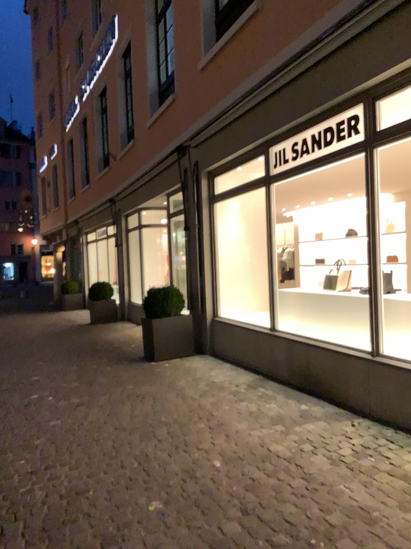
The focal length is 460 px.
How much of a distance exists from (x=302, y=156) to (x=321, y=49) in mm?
1062

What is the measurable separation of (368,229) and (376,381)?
3.90ft

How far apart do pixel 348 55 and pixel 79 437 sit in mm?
3636

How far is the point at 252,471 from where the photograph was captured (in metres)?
2.77

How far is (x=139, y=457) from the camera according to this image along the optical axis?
3105mm

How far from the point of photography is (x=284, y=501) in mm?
2418

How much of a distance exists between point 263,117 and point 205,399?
9.68ft

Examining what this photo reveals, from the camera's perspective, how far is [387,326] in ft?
11.9

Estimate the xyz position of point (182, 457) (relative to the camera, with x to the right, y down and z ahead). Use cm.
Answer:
(-15, 126, 305)

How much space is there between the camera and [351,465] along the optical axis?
276cm

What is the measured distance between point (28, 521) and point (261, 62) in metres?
4.46

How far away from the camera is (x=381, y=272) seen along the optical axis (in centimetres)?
362

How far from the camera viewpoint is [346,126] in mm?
3816

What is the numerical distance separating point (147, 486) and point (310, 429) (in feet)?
4.36

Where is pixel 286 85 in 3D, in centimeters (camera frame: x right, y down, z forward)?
(79, -175, 438)

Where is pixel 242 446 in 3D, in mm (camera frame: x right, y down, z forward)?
(259, 1231, 3162)

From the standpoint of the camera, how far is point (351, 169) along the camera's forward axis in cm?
426

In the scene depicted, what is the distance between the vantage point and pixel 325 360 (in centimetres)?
417
